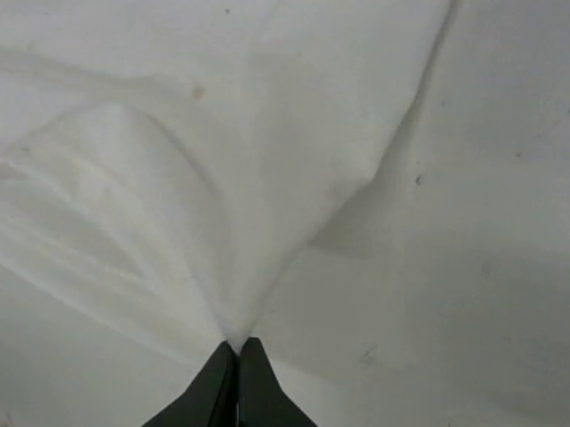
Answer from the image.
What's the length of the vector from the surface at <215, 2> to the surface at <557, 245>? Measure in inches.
roughly 5.7 inches
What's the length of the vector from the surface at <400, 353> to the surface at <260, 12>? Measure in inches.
roughly 4.9 inches
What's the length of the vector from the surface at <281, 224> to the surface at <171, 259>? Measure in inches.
roughly 2.0 inches
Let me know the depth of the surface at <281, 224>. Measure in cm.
Around 20.7 centimeters.
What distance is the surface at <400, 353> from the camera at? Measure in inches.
Its depth is about 7.6 inches.
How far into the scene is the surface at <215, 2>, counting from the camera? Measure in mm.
I'd estimate 225 millimeters.
